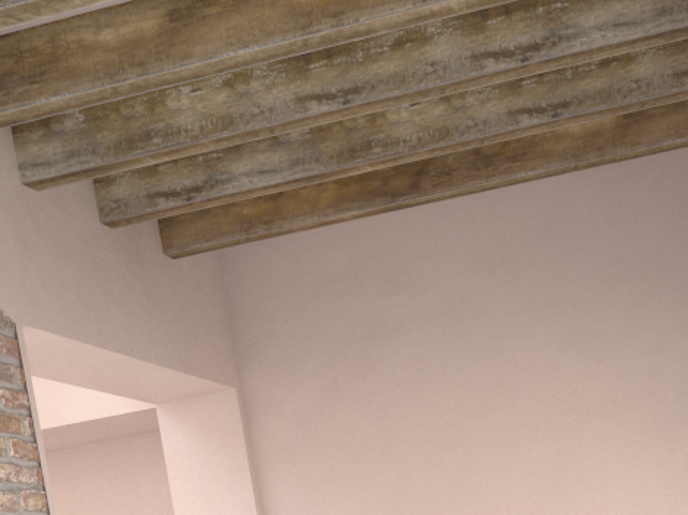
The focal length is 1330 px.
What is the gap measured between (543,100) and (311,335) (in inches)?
69.6

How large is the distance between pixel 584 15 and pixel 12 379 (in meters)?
1.99

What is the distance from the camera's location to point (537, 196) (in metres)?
5.90

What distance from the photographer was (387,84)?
4.33m

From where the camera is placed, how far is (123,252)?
5.25 m

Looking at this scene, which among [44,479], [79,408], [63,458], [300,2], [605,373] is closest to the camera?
[300,2]

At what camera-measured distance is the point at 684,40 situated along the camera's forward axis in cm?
465

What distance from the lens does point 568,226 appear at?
5842 millimetres

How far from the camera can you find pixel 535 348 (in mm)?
5781

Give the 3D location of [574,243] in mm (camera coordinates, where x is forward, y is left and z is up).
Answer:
(5819, -961, 64)

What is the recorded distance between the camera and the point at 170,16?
3954 millimetres

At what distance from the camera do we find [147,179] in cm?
510

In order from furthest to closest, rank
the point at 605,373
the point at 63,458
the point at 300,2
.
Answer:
the point at 63,458, the point at 605,373, the point at 300,2

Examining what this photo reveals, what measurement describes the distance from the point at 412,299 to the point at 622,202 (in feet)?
3.18

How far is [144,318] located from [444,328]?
134 cm

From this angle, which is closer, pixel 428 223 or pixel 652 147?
pixel 652 147

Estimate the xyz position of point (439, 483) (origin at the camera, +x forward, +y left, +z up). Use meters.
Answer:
(5.79, -0.40, -0.93)

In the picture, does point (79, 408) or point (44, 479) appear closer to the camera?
point (44, 479)

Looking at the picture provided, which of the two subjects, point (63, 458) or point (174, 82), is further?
point (63, 458)

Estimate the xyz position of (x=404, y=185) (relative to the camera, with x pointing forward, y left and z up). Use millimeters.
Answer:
(5395, -233, 259)

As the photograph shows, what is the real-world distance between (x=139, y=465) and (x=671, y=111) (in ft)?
10.6

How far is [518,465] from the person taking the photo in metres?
5.70

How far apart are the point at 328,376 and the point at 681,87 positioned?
2.09m
